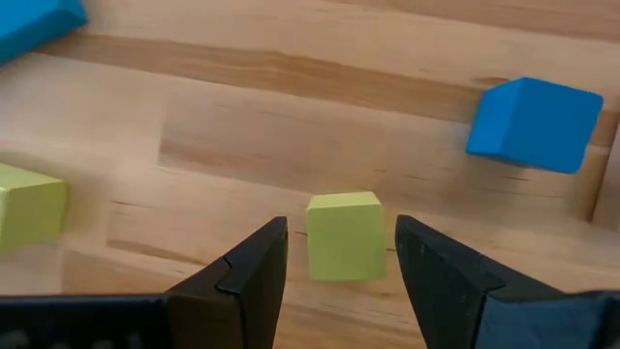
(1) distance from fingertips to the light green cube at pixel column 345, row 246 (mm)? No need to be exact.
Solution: 14
